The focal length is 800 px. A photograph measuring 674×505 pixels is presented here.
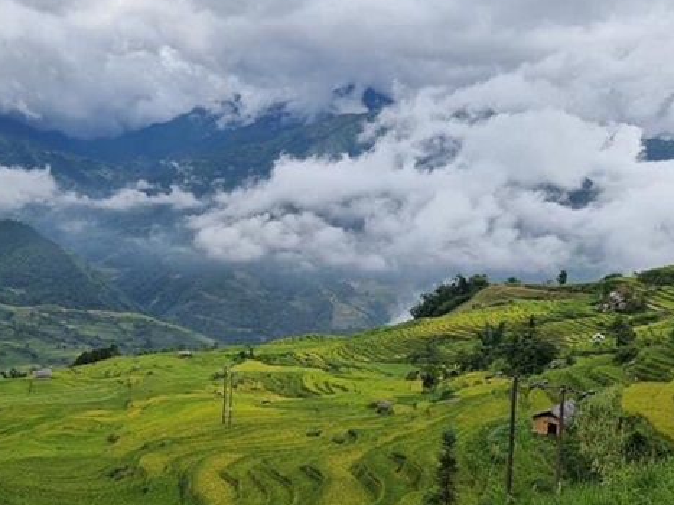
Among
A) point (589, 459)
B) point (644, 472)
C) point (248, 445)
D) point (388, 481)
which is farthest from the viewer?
point (248, 445)

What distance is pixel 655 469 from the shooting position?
11234 millimetres

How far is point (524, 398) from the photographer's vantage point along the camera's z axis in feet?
241

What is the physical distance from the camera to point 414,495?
5375 cm

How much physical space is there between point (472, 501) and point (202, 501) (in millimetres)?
19911

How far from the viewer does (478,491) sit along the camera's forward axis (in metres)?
51.8

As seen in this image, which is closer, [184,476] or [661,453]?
[661,453]

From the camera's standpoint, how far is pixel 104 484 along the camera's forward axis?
2460 inches

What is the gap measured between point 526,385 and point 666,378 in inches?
491

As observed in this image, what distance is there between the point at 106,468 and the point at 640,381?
155ft

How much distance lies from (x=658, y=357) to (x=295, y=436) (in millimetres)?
34670

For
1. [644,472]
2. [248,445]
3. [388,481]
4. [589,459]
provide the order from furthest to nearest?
[248,445], [388,481], [589,459], [644,472]

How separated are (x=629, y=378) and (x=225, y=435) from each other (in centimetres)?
3742

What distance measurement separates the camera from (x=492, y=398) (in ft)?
256

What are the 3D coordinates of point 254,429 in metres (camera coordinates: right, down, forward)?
(-8.11, 17.23, 78.51)

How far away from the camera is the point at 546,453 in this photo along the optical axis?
179 feet

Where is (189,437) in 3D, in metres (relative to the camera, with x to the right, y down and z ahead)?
(-14.09, 17.67, 76.12)

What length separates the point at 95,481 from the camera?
63496 mm

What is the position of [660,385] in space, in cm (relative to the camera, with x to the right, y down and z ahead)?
(2417, 1002, 6358)

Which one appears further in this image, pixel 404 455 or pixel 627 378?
pixel 627 378

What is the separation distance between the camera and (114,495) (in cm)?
5948

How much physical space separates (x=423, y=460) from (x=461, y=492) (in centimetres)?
953
